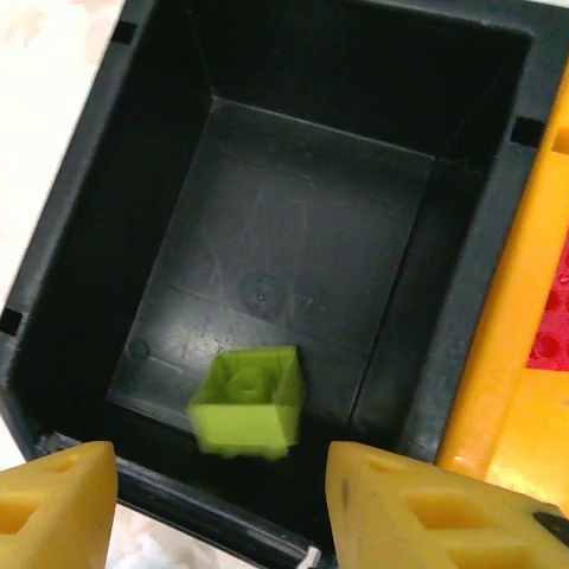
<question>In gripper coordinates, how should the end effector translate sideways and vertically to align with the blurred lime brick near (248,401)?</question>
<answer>Right: 1.0 centimetres, down: 3.1 centimetres.</answer>
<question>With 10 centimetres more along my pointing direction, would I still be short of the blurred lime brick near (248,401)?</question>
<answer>Nope.</answer>
